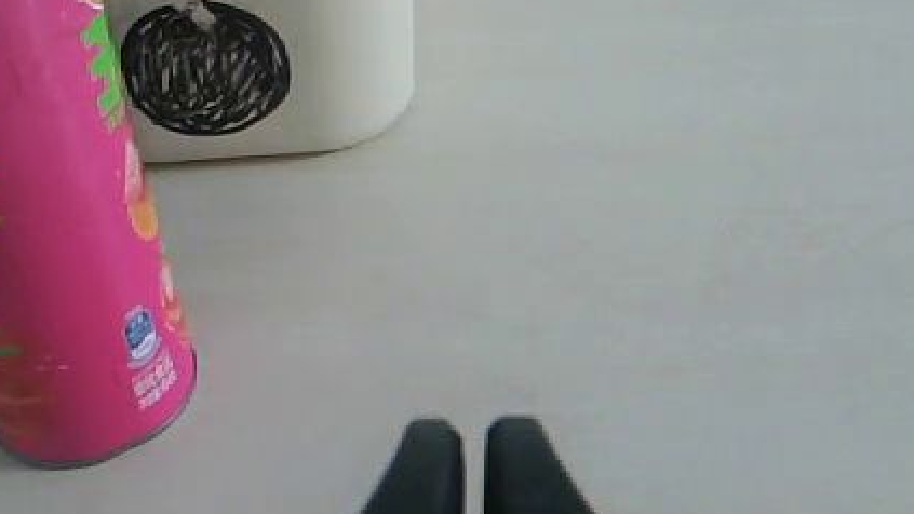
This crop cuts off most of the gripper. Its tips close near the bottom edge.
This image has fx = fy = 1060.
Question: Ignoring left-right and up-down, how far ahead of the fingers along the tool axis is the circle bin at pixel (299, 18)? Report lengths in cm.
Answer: 32 cm.

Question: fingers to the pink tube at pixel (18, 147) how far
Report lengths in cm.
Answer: 19 cm.

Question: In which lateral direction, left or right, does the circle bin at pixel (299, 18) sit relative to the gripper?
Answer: Left.

